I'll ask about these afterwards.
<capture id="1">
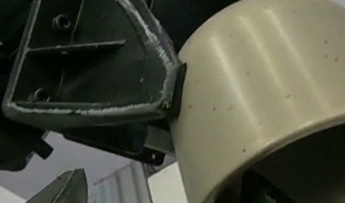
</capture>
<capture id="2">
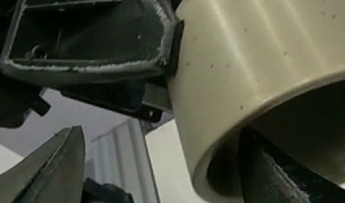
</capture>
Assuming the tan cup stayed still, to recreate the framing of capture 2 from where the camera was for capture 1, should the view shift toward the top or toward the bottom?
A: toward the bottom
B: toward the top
A
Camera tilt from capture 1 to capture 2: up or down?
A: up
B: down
B
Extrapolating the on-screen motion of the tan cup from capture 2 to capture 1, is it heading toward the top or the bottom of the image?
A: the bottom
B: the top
A
